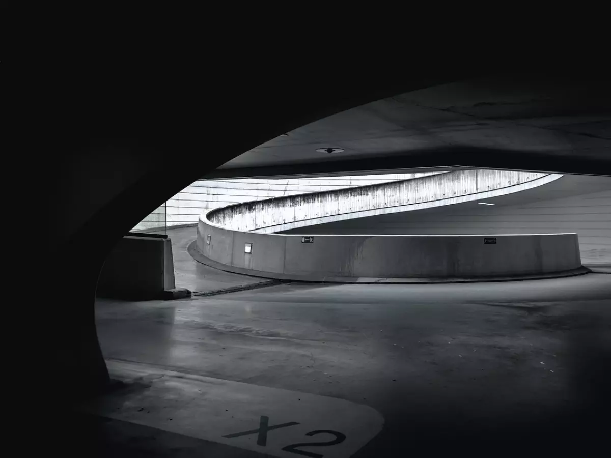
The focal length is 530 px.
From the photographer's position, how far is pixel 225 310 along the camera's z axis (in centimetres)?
970

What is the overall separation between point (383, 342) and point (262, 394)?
263cm

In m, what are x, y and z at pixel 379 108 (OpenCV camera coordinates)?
(1.00, -1.63, 7.23)

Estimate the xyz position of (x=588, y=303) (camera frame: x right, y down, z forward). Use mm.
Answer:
(5561, 1457, 10477)

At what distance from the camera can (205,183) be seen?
3153 cm

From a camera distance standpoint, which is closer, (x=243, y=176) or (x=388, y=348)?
(x=388, y=348)

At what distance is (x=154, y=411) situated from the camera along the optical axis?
449 centimetres

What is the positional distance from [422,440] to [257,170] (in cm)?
1085

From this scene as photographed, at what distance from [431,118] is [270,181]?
2592cm

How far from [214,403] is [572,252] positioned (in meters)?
15.0

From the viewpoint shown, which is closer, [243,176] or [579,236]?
[243,176]

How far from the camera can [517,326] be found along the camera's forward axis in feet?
26.8

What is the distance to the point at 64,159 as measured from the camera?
14.1 ft

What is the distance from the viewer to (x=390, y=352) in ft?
21.6

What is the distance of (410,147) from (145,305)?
593 cm

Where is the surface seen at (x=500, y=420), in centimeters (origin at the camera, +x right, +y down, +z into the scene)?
(157, 154, 428)

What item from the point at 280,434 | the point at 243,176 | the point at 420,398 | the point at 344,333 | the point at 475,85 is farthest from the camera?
the point at 243,176

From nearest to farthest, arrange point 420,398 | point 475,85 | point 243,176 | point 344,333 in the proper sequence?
point 420,398 < point 475,85 < point 344,333 < point 243,176

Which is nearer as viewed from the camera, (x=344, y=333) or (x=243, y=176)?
(x=344, y=333)

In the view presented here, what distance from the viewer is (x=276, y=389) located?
5.12m

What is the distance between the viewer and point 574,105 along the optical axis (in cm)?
689

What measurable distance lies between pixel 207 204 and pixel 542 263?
20.5 metres

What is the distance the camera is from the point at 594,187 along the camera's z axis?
22234 mm
